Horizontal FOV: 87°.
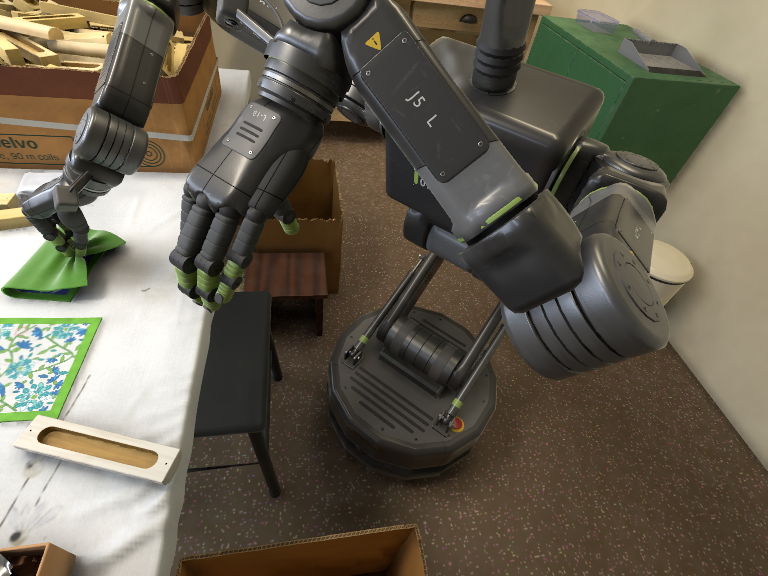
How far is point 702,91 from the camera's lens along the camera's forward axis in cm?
145.3

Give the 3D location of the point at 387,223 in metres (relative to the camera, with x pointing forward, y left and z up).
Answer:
(2.123, -0.018, 0.338)

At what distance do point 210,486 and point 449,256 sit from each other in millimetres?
953

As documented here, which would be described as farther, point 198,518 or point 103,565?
point 198,518

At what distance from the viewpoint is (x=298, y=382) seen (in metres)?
1.43

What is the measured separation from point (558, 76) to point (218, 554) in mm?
942

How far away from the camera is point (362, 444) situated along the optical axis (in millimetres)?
1130

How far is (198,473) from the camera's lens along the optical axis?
1.19 meters

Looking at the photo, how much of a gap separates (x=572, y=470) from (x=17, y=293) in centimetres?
150.9

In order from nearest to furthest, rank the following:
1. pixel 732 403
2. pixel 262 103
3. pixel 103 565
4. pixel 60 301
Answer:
1. pixel 262 103
2. pixel 103 565
3. pixel 60 301
4. pixel 732 403

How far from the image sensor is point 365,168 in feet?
8.11

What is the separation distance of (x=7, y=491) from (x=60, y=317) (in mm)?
259

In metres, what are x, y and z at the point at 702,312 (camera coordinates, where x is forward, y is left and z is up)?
(1.637, -1.287, -0.099)

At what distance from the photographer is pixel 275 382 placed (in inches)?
55.89

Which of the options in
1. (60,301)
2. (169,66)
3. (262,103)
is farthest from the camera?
(169,66)

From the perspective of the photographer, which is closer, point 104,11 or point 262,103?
point 262,103

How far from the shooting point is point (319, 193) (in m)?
1.84

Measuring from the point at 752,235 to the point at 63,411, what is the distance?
6.543ft

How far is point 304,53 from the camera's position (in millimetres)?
283

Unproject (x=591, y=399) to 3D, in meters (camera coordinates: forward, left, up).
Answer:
(1.534, -0.785, -0.422)

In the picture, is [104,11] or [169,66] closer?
[169,66]

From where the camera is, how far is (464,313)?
5.757 ft

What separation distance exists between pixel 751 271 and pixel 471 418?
3.919 ft
